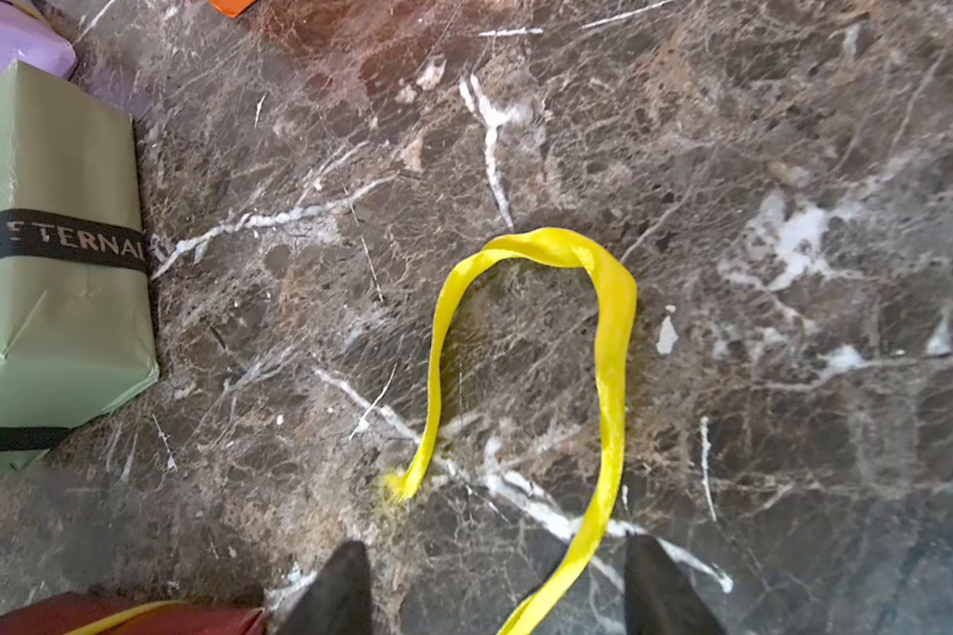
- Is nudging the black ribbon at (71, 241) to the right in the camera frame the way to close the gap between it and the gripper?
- yes
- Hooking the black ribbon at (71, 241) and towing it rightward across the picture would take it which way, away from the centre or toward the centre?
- toward the centre
